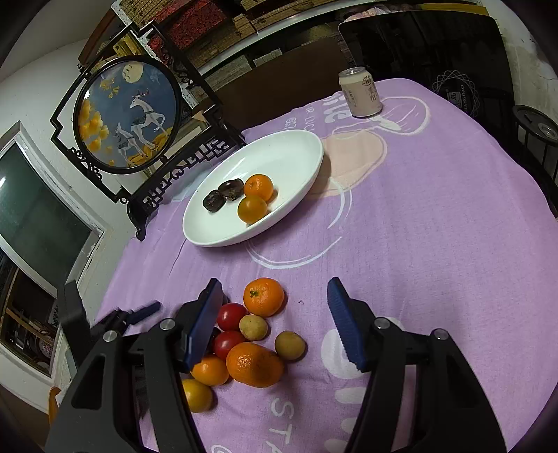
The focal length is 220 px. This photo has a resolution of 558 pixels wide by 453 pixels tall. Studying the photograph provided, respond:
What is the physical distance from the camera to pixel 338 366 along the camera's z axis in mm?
135

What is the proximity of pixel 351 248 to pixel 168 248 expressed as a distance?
0.340 meters

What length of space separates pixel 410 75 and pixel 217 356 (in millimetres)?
1174

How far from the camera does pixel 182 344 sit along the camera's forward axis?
68 mm

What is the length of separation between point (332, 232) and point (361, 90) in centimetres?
26.9

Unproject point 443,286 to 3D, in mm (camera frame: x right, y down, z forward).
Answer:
(130, 46, 125)

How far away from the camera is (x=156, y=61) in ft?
1.038

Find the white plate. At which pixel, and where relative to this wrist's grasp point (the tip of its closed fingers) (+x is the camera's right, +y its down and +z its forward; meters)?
(297, 153), offset (0.034, -0.159, 0.212)

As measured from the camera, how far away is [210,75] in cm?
94.1

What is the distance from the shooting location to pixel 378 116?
0.316 metres

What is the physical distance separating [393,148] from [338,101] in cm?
26.8

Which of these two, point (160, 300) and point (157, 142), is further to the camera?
point (157, 142)

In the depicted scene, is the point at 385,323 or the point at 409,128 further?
the point at 409,128

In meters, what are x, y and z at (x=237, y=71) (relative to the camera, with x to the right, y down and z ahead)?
(-0.210, -0.842, 0.924)

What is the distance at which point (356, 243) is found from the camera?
0.196 meters

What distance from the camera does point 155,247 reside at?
0.418 meters

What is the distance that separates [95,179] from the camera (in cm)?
42.5

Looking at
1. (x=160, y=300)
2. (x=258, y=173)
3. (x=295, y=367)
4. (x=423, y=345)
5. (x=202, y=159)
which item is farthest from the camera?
(x=202, y=159)
